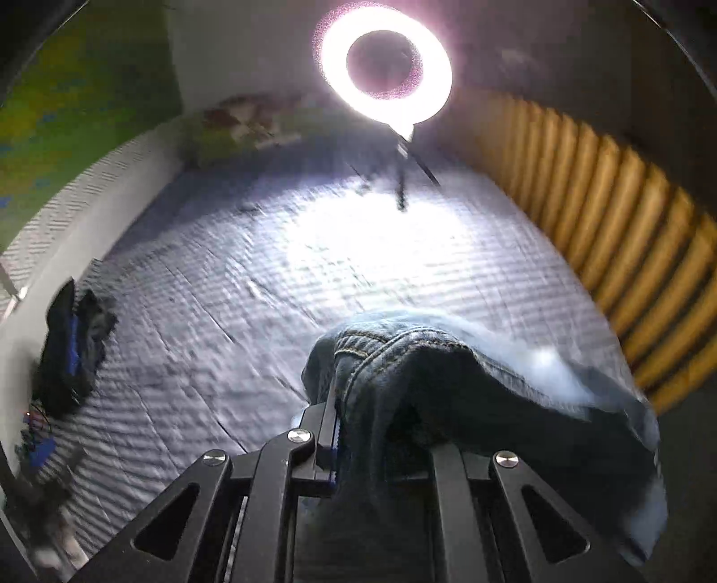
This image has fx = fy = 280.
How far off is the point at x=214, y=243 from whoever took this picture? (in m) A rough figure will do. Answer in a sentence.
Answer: The depth of the point at x=214, y=243 is 0.61 m.
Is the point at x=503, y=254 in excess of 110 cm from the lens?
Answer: No
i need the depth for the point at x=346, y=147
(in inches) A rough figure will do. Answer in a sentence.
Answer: The distance between the lens and the point at x=346, y=147 is 38 in.
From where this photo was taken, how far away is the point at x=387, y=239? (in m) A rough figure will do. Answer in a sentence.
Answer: The point at x=387, y=239 sits 0.52 m from the camera.
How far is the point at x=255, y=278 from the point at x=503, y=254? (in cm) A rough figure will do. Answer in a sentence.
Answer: The distance of the point at x=255, y=278 from the point at x=503, y=254 is about 46 cm.
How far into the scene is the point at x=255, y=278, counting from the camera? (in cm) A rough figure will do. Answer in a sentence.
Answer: Seen from the camera, the point at x=255, y=278 lies at a depth of 49 cm.
